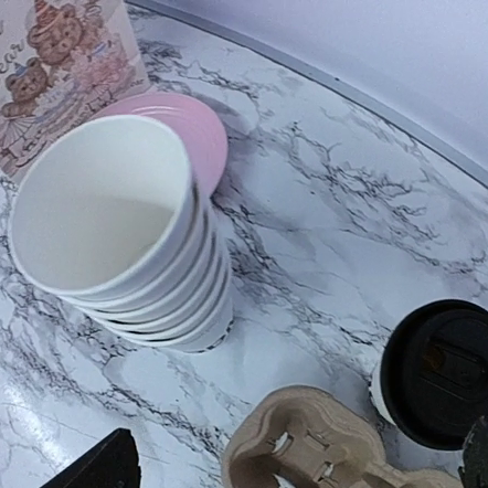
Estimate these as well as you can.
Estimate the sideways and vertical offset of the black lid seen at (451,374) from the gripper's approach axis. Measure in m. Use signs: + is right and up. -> [0.082, -0.050]
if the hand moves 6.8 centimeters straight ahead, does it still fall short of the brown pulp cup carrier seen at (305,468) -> yes
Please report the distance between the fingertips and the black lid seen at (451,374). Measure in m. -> 0.126
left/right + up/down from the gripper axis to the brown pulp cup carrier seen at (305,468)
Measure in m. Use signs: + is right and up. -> [0.005, -0.179]
